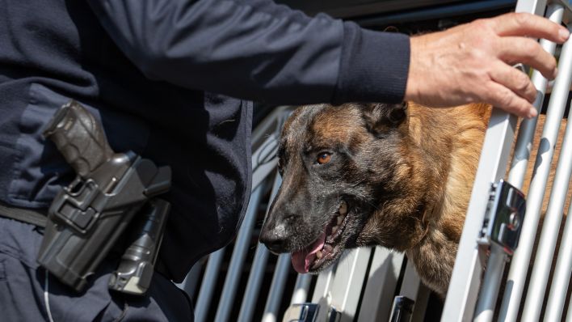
| width across the metal clasp at (503, 217) (meters) | 0.05 |
| the metal clasp at (503, 217) estimated length (meters) | 0.09 |
| the black gun holster at (100, 208) distance to camera (meters) | 1.40 |
